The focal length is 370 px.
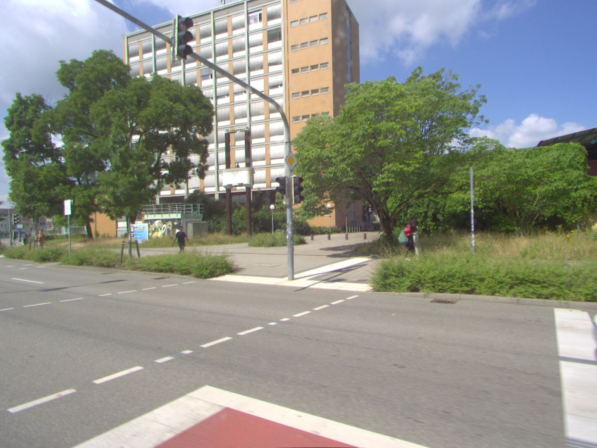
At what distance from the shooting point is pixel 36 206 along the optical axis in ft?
81.7

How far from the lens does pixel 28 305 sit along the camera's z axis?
8536 millimetres

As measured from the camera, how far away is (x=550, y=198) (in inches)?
744

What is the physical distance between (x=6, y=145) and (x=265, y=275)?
41.8 meters

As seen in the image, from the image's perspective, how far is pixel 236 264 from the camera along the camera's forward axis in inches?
636

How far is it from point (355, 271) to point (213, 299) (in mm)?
5530

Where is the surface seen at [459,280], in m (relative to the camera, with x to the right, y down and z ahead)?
(3.67, 1.24, 8.16)

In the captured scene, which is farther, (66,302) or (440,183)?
(440,183)

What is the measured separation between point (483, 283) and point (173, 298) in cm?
733

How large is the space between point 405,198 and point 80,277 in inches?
682

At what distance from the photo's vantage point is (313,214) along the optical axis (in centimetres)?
1591

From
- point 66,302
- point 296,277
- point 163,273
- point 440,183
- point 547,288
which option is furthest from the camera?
point 440,183

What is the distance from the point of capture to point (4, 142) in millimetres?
41215

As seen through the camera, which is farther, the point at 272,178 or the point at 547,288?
the point at 272,178

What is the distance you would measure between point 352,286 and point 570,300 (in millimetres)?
4964

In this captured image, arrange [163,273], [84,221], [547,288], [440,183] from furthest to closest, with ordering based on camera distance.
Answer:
[84,221], [440,183], [163,273], [547,288]

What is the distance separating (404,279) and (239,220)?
34.1 meters

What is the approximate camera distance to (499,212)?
19.5 metres

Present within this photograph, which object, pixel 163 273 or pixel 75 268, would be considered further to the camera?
pixel 75 268

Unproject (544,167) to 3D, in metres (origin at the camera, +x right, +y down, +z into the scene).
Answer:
(12.77, -2.84, 18.42)

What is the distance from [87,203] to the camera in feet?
121

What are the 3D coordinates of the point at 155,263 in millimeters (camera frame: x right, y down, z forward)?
(-5681, 1496, 14950)

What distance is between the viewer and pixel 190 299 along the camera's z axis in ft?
29.4
